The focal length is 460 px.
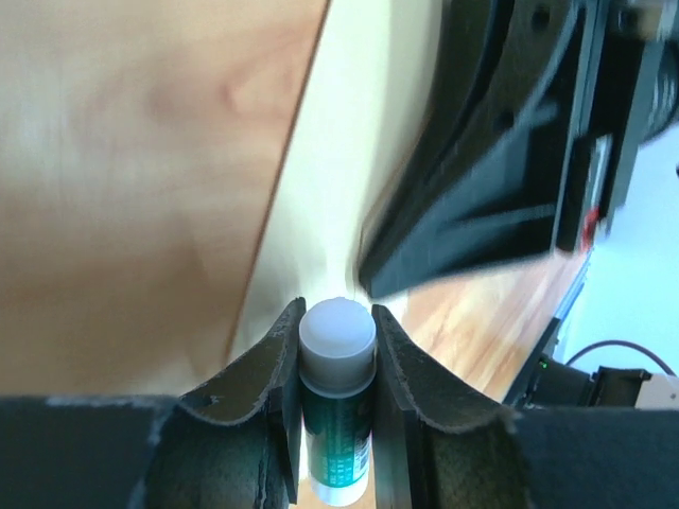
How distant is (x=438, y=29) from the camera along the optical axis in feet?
0.61

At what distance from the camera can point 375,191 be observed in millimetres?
180

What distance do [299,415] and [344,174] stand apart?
8.4 centimetres

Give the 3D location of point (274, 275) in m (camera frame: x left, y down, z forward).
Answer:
(0.021, 0.007, 0.147)

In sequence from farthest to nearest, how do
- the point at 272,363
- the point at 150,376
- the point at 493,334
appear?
the point at 493,334 > the point at 150,376 > the point at 272,363

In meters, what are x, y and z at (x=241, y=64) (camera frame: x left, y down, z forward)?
(0.025, -0.048, 0.116)

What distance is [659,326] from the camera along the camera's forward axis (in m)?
0.76

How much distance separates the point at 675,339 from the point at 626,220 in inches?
8.95

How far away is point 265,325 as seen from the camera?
15.0cm

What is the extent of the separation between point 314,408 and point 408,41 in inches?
5.29

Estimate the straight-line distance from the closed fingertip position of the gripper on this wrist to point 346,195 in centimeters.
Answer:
4.4

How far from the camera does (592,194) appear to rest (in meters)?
0.17

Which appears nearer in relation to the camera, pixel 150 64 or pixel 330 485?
pixel 150 64

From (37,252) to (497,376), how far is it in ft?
1.43

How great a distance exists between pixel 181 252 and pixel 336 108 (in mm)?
69

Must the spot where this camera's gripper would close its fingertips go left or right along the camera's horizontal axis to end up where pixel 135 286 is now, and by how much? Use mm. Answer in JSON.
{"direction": "left", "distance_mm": 49}

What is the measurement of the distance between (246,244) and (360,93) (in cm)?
6.6

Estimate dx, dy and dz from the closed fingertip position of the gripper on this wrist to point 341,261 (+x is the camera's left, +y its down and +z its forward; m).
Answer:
(0.000, -0.016, 0.025)

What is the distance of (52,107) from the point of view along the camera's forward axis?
0.282 feet

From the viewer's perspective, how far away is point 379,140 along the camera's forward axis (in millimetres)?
172

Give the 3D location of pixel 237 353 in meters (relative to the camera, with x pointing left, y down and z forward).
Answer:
(0.032, 0.031, 0.143)

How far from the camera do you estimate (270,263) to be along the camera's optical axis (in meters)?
0.14

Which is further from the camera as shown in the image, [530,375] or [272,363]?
[530,375]

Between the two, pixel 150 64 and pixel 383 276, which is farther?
pixel 383 276

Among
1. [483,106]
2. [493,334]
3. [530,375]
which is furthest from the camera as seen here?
[530,375]

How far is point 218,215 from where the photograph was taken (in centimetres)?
12.3

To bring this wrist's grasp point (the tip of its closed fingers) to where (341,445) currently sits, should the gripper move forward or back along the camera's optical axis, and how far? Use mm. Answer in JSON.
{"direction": "back", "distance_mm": 29}
